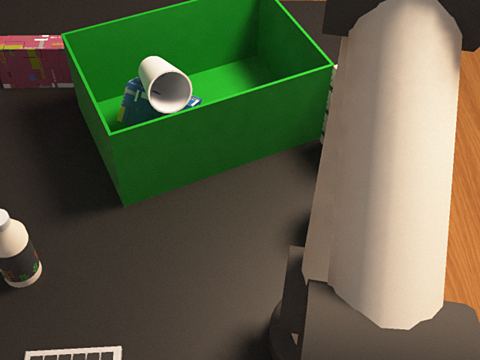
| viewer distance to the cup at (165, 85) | 1041 mm. |
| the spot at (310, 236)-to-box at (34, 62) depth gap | 470 mm. |
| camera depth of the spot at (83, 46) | 1057 mm. |
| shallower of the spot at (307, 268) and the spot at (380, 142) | The spot at (380, 142). |
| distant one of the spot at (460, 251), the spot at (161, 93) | The spot at (460, 251). |
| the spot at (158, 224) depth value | 987 mm. |
